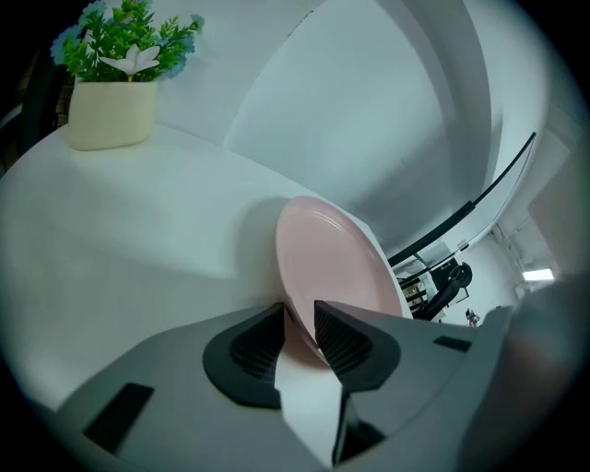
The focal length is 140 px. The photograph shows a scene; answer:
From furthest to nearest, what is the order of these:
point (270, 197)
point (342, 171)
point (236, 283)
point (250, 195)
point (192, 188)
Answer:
point (342, 171), point (270, 197), point (250, 195), point (192, 188), point (236, 283)

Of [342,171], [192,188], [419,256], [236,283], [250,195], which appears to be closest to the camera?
[236,283]

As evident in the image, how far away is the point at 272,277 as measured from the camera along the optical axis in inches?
5.06

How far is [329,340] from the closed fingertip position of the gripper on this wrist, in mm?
39

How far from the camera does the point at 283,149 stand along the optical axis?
15.70 inches

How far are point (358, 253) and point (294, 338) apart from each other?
17.0cm

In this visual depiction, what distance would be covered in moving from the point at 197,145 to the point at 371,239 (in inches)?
19.51

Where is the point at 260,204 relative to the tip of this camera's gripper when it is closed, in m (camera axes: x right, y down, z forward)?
(-0.057, -0.095, 0.072)

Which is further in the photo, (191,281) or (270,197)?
(270,197)

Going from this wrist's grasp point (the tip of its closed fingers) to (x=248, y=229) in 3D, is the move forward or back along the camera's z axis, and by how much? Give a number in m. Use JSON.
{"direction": "forward", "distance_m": 0.036}

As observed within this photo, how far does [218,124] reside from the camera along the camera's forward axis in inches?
7.00

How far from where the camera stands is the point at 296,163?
44.9cm

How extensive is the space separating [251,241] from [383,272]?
0.22m

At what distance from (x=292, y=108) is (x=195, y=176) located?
0.34 meters

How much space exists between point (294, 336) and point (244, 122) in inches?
12.67

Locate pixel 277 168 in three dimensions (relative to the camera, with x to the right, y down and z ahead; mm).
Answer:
(-67, -227, 444)

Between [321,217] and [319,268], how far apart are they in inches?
3.09

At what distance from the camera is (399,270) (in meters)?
1.95

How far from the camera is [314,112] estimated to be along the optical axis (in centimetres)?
32.2

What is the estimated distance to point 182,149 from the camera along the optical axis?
0.14m

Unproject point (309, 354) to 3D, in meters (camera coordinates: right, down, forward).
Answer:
(0.011, 0.109, 0.103)

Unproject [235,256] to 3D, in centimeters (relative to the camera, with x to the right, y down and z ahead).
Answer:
(-5.5, 2.0, 11.8)

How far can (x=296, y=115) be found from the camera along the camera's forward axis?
1.058ft

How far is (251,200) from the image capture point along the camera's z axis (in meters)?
0.17

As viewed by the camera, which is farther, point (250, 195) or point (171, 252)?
point (250, 195)

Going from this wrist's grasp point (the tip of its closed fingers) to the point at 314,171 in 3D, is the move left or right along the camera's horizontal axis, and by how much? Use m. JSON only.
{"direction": "right", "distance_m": 0.058}

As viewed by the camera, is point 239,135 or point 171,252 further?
point 239,135
